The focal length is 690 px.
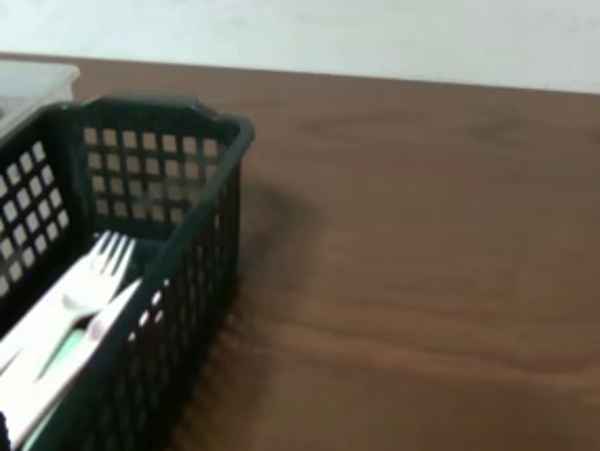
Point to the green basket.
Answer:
(112, 298)

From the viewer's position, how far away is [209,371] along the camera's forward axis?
334mm

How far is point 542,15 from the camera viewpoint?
54.7cm

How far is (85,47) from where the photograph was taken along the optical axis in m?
0.670

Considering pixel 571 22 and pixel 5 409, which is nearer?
pixel 5 409

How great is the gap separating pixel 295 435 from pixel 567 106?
0.386m

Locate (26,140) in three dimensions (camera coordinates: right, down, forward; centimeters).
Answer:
(-14.5, -4.5, 36.6)

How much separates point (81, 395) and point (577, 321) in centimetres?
25.2

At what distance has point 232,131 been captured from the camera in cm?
35.9

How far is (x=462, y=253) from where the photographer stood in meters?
0.401

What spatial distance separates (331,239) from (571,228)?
0.487 ft

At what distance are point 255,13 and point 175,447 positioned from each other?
0.421 metres

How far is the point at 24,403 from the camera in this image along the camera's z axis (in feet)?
0.985

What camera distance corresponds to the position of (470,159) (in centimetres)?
49.1

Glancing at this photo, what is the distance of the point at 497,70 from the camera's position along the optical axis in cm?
58.2

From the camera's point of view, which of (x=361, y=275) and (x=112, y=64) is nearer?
(x=361, y=275)

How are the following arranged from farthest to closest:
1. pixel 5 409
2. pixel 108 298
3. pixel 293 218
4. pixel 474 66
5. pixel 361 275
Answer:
pixel 474 66, pixel 293 218, pixel 361 275, pixel 108 298, pixel 5 409

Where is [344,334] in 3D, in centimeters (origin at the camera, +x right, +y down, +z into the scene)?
(2.3, 5.5, 35.0)
